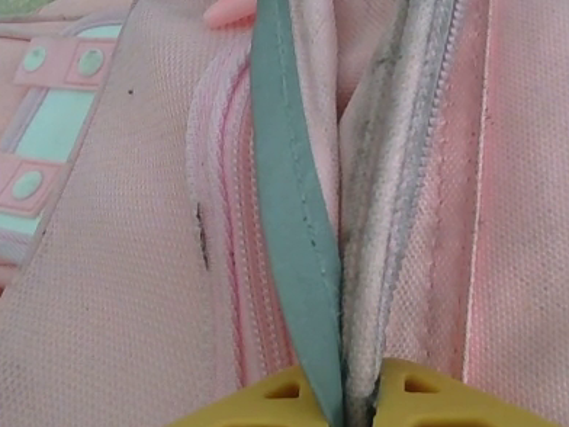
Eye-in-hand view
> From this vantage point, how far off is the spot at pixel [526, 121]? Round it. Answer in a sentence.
I'd estimate 0.10 meters.
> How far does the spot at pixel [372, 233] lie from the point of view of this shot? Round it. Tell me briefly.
0.08 meters from the camera.
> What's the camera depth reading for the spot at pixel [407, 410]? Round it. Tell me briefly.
Estimated at 0.07 meters.
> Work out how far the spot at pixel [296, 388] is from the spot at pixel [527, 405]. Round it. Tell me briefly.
Just about 0.04 meters.
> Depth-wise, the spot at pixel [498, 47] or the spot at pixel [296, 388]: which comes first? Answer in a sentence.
The spot at pixel [296, 388] is nearer the lens.
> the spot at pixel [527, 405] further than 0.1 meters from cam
no
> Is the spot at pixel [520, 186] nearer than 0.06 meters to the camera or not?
no
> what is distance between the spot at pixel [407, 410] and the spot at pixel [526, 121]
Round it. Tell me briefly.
Estimated: 0.06 meters.
